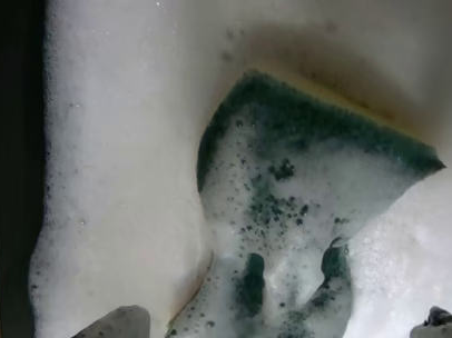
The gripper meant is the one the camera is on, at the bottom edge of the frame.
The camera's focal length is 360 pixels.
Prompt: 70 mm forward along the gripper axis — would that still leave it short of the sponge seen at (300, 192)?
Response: nope

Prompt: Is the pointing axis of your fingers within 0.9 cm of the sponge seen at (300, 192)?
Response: nope

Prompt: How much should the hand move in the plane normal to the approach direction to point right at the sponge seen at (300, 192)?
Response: 7 mm right, 21 mm up

